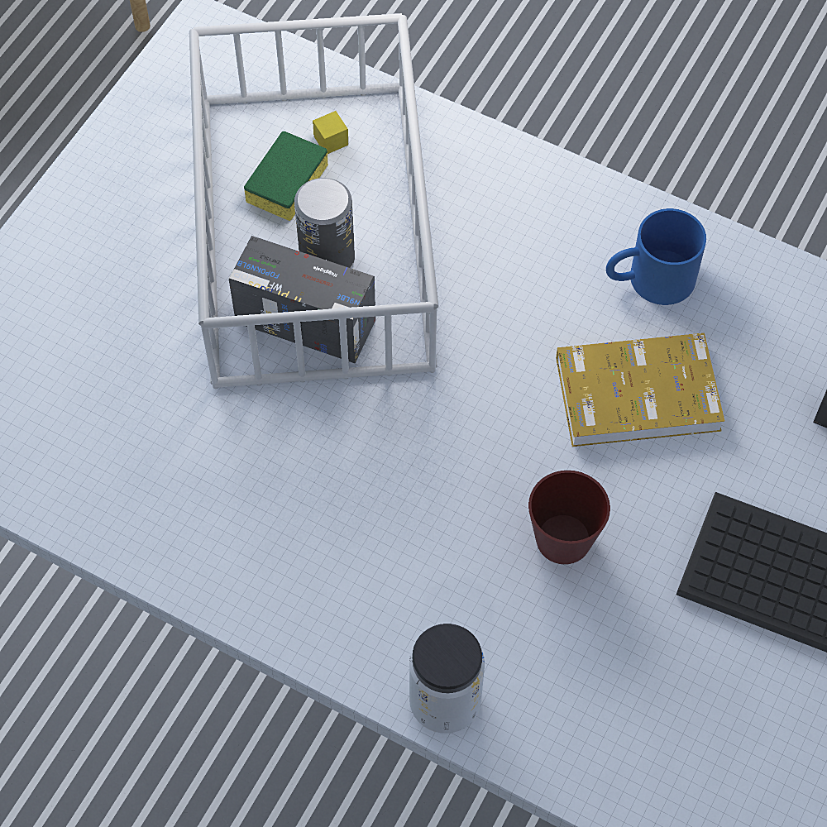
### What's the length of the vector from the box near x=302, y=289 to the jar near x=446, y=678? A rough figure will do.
My estimate is 0.5 meters.

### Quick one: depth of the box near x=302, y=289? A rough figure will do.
Roughly 2.0 meters.

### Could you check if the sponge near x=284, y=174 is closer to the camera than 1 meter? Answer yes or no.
No

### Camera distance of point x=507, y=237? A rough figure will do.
2.2 meters or so.

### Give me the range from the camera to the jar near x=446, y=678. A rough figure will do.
It's 1.7 meters away.

